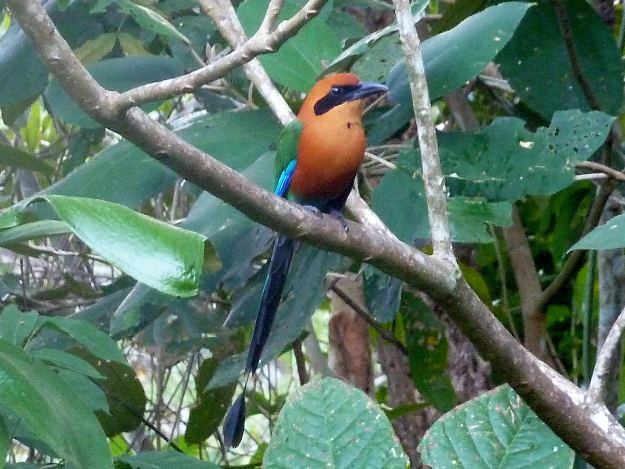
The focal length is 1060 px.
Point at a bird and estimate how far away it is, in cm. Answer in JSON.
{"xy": [310, 185], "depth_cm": 123.7}
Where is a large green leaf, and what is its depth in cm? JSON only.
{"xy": [490, 172], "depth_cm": 109.3}
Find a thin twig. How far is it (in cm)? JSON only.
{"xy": [577, 253], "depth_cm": 122.8}
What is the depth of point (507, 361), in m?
0.85
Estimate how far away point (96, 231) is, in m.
0.70
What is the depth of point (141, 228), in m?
0.71
